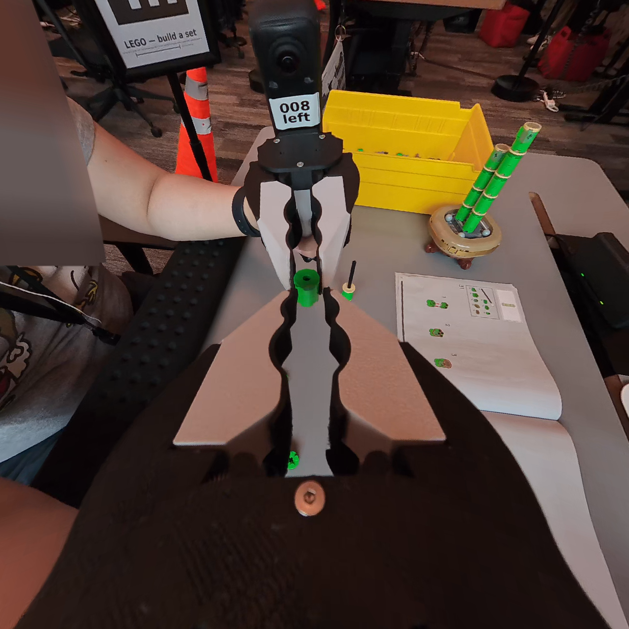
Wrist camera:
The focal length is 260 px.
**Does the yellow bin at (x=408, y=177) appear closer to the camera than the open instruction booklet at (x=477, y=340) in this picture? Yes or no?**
no

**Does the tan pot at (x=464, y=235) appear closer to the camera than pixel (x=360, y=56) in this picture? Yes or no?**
yes

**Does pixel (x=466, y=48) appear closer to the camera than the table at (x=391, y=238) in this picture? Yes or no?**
no

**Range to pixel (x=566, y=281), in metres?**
Maybe 0.414 m.

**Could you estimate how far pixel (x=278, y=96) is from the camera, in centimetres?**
I'd estimate 20.2 cm.

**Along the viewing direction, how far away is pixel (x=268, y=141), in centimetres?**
Roughly 23.3 cm.

